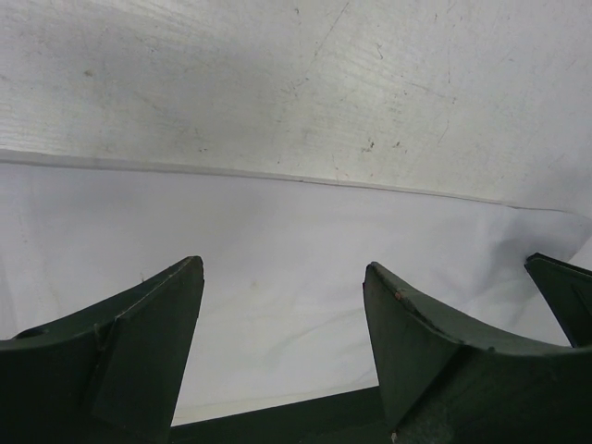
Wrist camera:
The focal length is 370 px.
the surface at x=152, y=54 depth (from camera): 17.9 centimetres
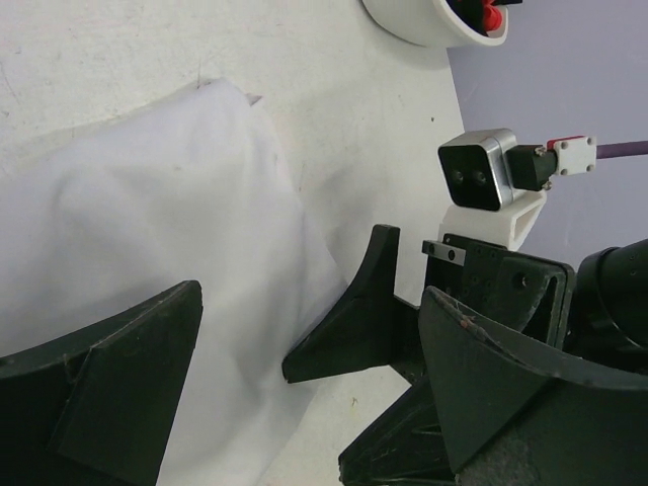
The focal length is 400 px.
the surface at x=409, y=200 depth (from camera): 44.1 centimetres
